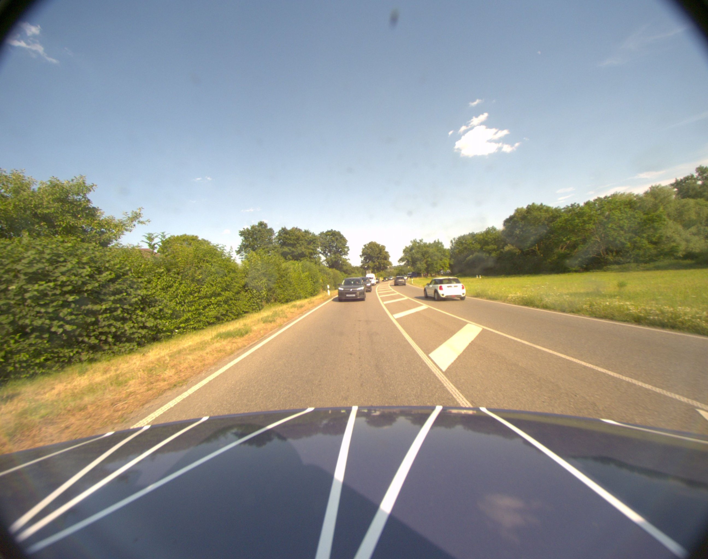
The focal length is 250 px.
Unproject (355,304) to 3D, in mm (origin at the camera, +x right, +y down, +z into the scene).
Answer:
(-10, 1404, 15627)

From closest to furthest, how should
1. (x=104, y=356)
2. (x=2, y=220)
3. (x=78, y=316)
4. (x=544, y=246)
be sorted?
(x=78, y=316) < (x=104, y=356) < (x=2, y=220) < (x=544, y=246)

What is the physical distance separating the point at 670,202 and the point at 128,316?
9036 cm

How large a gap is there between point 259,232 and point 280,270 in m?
49.2

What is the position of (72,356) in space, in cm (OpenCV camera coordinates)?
(-584, 153, 514)

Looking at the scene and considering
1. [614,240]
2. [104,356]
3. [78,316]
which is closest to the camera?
[78,316]

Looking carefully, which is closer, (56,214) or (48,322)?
(48,322)

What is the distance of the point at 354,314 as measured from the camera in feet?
37.6

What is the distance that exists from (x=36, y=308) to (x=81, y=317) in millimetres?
686

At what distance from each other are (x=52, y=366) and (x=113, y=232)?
5386 millimetres

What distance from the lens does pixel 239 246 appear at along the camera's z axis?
201 feet

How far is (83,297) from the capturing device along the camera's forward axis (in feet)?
17.0

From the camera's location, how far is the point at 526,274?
56281 millimetres

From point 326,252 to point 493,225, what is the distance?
5362 centimetres

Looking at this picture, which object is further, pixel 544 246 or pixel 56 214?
pixel 544 246

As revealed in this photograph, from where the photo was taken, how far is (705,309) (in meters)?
7.33

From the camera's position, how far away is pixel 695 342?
5.51 m

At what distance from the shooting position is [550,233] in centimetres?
5528

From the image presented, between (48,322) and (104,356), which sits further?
(104,356)

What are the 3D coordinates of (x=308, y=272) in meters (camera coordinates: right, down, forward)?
(-4.11, -0.81, 21.64)

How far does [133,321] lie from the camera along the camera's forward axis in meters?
6.33

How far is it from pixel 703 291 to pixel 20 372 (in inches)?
820

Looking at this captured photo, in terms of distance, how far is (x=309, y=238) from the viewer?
72.1m
